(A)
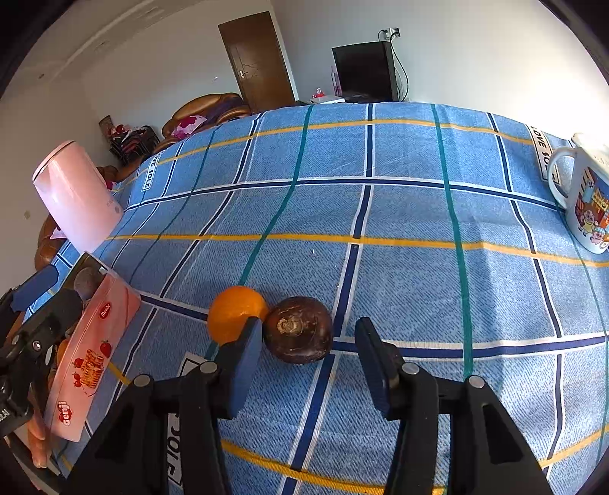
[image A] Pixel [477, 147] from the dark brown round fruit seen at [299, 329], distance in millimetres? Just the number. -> 252
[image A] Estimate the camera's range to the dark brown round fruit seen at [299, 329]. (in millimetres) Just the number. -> 115
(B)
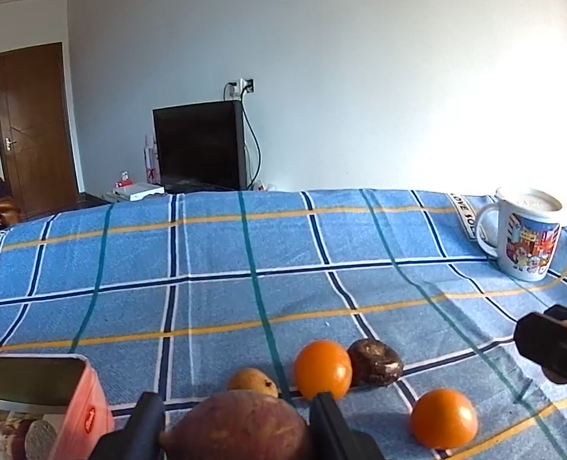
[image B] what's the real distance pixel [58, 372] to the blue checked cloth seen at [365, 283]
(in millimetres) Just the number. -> 281
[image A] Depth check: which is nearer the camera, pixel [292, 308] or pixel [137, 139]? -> pixel [292, 308]
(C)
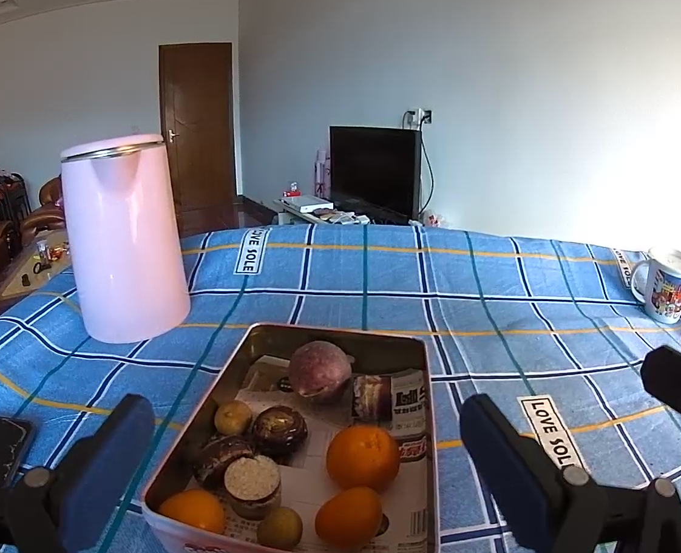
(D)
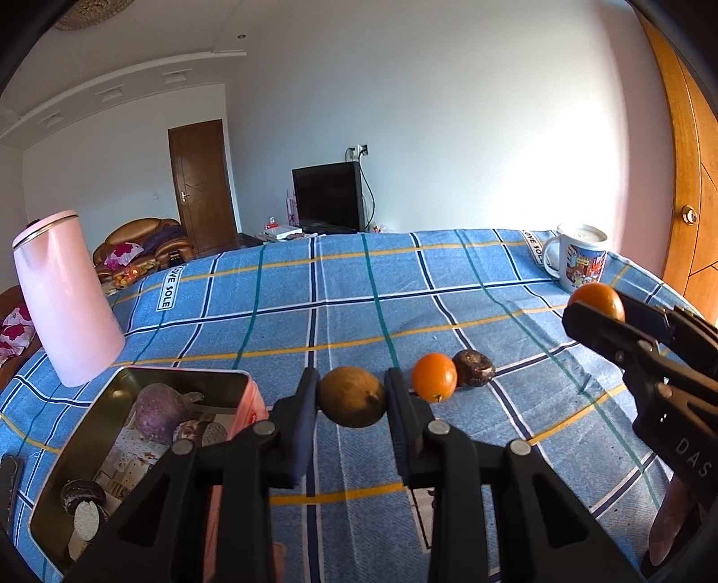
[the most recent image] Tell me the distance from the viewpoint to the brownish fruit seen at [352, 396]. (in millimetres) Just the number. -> 100
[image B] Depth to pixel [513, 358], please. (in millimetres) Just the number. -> 229
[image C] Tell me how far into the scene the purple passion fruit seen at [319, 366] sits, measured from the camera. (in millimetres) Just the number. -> 265
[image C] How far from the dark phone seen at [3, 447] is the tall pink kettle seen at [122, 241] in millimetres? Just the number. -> 228
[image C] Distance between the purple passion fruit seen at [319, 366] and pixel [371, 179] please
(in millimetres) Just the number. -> 1810
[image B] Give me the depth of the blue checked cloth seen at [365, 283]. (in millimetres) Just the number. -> 351
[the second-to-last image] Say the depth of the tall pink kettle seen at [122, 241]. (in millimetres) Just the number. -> 320
